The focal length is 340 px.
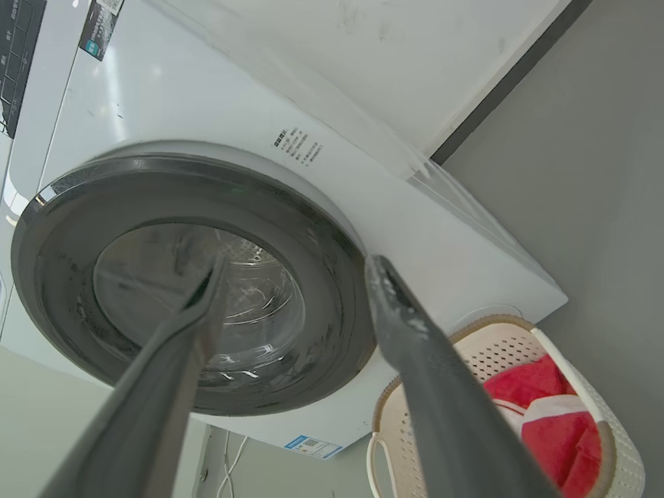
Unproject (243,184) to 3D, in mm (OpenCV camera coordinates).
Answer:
(-86, -63, 322)

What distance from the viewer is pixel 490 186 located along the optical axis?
33.26 inches

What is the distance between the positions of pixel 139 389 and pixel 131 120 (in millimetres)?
353

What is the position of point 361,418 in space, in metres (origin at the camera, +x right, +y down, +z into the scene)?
(0.058, 0.342, 0.701)

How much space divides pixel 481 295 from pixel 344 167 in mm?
294

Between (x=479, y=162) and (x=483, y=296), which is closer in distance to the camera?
(x=483, y=296)

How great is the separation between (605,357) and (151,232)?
64.4 cm

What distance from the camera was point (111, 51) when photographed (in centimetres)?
29.5

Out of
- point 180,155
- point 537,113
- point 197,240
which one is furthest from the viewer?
point 537,113

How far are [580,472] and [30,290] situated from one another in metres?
0.705

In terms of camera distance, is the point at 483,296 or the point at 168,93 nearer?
the point at 168,93

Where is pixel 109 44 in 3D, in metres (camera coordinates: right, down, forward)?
(-0.208, -0.193, 0.292)

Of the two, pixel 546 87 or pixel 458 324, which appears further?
pixel 546 87

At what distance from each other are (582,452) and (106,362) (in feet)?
2.177

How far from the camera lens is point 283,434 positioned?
71.9 centimetres

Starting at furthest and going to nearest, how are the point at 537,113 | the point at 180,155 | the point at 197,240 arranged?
the point at 537,113
the point at 197,240
the point at 180,155

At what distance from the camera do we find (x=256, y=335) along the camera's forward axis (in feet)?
1.889

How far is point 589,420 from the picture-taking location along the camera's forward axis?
43.3 cm

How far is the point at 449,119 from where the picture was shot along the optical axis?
0.982m

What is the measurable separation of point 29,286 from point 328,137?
41.8cm

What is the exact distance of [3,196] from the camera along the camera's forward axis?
371 millimetres

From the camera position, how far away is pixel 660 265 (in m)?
0.503

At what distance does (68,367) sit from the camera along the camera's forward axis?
55.0 centimetres
